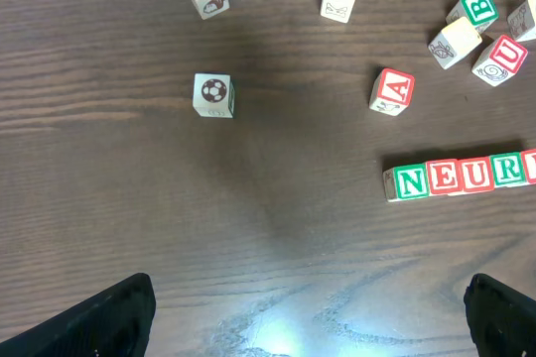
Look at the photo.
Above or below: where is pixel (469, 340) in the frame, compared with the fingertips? Below.
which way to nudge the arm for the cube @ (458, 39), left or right Right.
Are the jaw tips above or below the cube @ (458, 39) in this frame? Below.
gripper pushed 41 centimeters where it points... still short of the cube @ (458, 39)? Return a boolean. False
